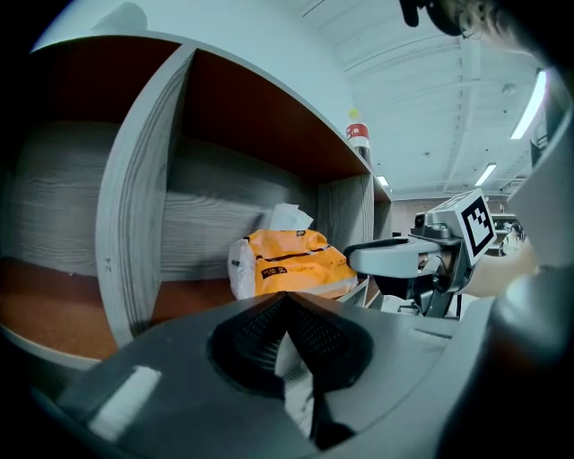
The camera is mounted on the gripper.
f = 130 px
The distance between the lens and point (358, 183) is 24.7 cm.
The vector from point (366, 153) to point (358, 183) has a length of 12.1 cm.
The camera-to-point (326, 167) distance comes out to 23.3 cm.
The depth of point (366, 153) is 28.9 cm.
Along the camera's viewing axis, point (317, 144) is 17.0 cm out.
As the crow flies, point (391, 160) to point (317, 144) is 363.8 cm.
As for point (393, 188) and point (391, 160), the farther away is point (393, 188).
